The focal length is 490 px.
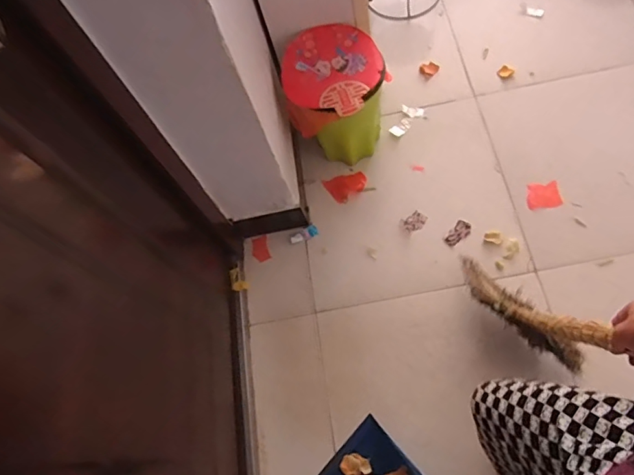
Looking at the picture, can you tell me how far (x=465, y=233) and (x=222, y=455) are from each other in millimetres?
876

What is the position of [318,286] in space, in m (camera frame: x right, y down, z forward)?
(0.004, 0.140, 1.394)

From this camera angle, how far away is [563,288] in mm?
1302

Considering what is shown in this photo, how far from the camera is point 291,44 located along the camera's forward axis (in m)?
1.34

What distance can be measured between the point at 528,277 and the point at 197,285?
2.899 feet

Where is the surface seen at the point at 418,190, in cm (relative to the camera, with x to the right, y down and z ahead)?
(31.3, -14.4, 148.1)

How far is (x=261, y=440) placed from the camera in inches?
48.09

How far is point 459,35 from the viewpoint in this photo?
1756mm

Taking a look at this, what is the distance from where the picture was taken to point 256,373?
128.9cm

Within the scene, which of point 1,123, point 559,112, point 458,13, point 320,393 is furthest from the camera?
point 458,13

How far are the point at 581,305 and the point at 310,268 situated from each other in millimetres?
751

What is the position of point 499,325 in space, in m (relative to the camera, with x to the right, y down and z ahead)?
(0.485, 0.235, 1.265)

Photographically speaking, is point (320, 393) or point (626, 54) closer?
point (320, 393)

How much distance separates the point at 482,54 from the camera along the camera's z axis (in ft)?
5.57

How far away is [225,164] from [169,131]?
19.7cm

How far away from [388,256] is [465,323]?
0.29 m

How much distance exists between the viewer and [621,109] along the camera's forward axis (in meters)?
1.55

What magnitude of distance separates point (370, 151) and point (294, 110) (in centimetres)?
30.6

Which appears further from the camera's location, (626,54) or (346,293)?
(626,54)

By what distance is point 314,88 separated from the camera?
1.31 meters

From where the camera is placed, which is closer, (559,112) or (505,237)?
(505,237)

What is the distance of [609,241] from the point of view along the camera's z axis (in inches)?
53.71

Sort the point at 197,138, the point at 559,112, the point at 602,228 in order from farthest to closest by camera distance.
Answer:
1. the point at 559,112
2. the point at 602,228
3. the point at 197,138
